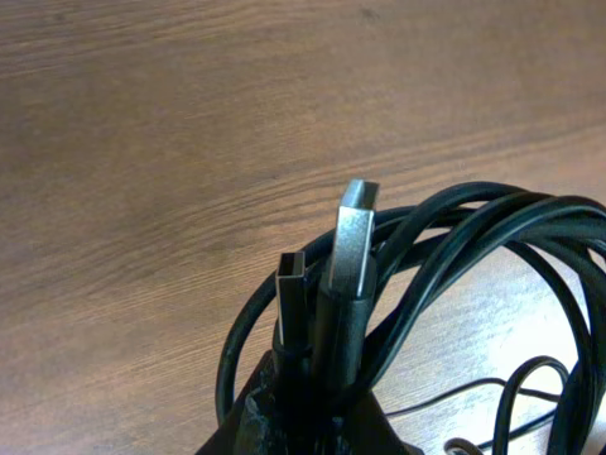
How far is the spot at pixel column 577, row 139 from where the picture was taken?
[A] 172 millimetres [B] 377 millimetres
B
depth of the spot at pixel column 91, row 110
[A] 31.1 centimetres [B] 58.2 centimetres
A
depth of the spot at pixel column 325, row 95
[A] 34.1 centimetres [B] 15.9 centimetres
A
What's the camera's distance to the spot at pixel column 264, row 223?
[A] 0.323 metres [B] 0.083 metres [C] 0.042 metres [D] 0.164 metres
A
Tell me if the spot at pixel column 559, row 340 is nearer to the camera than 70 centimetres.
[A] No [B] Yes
B
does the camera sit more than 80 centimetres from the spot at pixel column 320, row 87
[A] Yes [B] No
B
